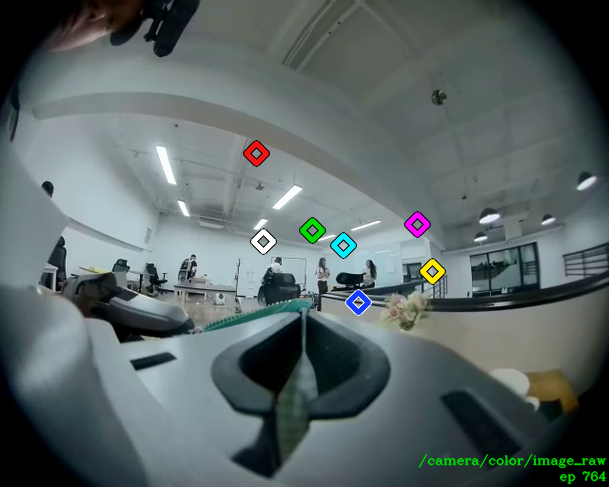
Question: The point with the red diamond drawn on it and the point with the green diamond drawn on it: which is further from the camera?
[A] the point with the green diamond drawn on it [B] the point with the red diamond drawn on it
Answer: A

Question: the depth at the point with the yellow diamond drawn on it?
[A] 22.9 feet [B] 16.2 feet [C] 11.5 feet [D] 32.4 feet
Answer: C

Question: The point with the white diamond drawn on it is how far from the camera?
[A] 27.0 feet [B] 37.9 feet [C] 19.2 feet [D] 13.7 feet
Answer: C

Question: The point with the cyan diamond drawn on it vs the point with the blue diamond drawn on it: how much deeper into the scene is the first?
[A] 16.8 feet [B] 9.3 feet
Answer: A

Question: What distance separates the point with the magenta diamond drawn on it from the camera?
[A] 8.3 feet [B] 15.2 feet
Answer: A

